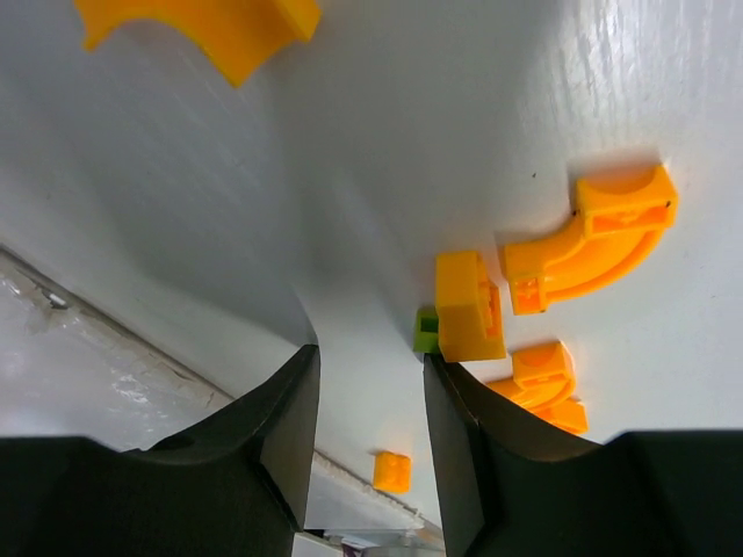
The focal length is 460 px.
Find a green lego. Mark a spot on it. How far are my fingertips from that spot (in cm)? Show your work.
Where the fingertips would meet: pixel (371, 350), depth: about 14.9 cm
Green lego: pixel (425, 331), depth: about 13.1 cm
Ahead = object depth - fingertip depth = 13.1 - 14.9 = -1.8 cm
Right of the fingertips: about 1.6 cm
Down from the fingertips: about -0.8 cm
Straight-line distance = sqrt(ahead^2 + right^2 + down^2) = sqrt((-1.8)^2 + 1.6^2 + (-0.8)^2) = 2.5 cm
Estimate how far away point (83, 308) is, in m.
0.142
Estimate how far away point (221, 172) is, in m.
0.097
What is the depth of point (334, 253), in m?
0.114
